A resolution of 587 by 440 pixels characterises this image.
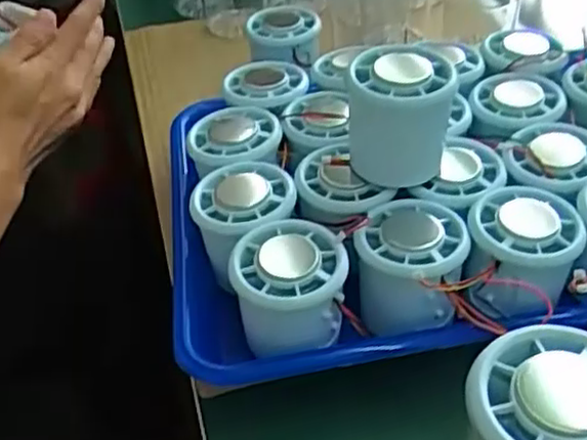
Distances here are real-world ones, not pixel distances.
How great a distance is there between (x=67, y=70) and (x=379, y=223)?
10.49 inches

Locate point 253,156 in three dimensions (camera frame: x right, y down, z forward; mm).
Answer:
(-22, -36, 421)

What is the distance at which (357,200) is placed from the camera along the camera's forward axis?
15.33 inches

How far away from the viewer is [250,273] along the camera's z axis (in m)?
0.354

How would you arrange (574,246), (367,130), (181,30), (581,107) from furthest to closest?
(181,30) > (581,107) > (367,130) > (574,246)

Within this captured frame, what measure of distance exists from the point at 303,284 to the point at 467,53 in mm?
219

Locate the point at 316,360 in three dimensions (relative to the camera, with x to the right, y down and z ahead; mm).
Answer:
(11, 67, 354)

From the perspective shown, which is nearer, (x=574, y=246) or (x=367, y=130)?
(x=574, y=246)

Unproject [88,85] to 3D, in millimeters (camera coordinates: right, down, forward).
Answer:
(-143, -94, 527)

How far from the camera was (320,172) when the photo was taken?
40.7cm

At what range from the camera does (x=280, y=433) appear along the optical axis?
1.252 ft

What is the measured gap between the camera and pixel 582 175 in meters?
0.393

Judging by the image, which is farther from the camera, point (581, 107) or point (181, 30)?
point (181, 30)

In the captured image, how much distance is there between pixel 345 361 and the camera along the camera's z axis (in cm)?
35.7

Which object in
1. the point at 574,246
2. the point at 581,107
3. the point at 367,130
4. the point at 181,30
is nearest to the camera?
the point at 574,246

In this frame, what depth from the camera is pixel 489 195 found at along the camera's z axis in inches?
15.10

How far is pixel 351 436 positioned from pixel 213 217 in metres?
0.133

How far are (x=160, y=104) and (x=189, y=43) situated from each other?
7.2cm

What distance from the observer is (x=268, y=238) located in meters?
0.366

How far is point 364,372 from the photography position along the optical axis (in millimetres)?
378

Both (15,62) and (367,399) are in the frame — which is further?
(15,62)

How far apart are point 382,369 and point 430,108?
13.3 centimetres

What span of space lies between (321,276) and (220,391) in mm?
83
